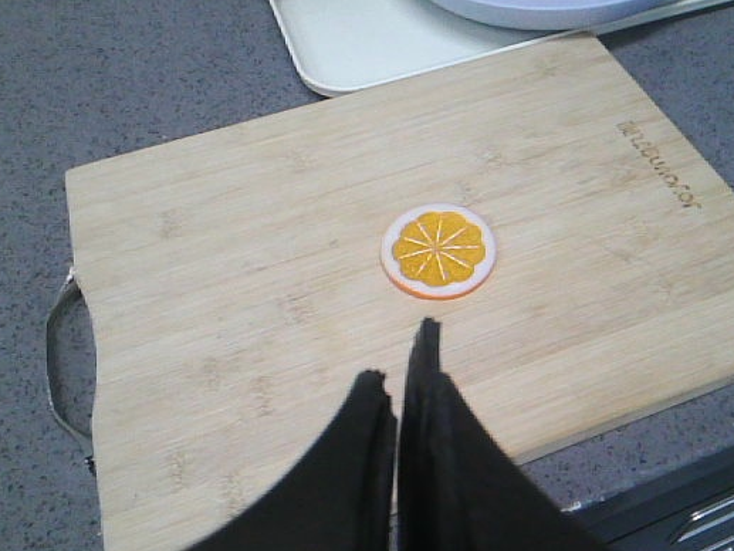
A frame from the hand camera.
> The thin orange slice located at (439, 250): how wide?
Approx. 5.6 centimetres.
